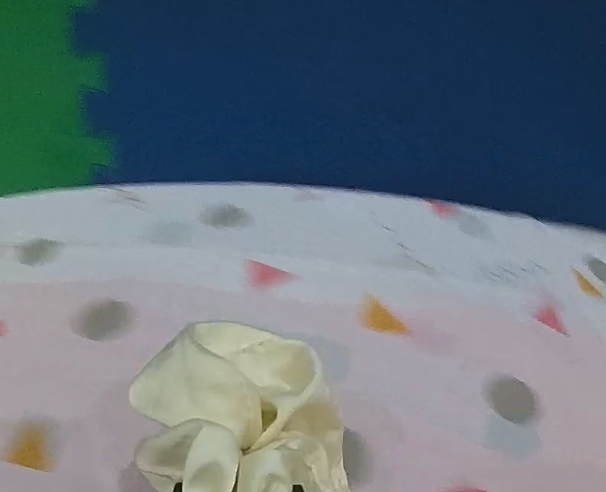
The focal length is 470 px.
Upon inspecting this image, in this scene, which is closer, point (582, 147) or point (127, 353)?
point (127, 353)

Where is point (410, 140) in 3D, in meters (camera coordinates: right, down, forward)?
(0.088, -0.090, 0.375)

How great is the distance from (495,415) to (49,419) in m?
0.22

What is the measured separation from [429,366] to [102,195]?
285 mm

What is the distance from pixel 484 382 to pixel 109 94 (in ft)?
1.14

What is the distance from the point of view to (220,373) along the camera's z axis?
4.53 inches

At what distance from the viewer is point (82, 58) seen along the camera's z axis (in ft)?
1.12

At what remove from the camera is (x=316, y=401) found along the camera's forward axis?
4.68 inches

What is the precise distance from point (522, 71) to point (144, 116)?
309 mm

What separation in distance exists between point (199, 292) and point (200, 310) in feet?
0.05

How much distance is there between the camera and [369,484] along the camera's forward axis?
0.563 feet

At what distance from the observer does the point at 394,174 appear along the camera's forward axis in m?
0.39

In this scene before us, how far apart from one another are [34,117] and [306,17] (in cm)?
24.3

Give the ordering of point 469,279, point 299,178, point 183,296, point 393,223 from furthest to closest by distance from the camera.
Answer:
point 299,178 → point 393,223 → point 469,279 → point 183,296

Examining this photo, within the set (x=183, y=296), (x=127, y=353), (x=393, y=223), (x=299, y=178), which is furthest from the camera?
(x=299, y=178)

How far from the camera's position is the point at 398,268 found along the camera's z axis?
305 mm

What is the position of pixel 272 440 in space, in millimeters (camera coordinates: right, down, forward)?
(-7, 48, 109)

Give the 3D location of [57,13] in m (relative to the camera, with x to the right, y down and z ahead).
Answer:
(-0.186, -0.208, 0.319)

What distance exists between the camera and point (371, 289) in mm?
283

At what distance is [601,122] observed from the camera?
351 millimetres

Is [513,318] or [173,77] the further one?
[173,77]

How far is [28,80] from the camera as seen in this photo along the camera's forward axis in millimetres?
346

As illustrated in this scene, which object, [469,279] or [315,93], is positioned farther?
[315,93]
